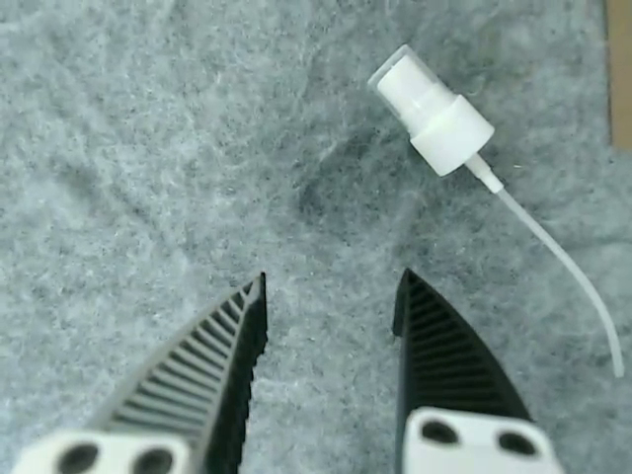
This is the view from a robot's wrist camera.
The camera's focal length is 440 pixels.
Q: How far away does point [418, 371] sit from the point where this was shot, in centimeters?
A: 9.4 centimeters
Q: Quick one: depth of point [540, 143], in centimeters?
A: 15.1 centimeters
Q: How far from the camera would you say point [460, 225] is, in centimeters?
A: 15.5 centimeters
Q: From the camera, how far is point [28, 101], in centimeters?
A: 15.6 centimeters
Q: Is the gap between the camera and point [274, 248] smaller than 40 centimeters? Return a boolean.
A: true
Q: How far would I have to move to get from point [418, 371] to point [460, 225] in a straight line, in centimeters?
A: 7.5 centimeters
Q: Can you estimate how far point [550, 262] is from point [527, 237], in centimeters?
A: 1.2 centimeters
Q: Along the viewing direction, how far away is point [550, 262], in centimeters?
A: 15.6 centimeters
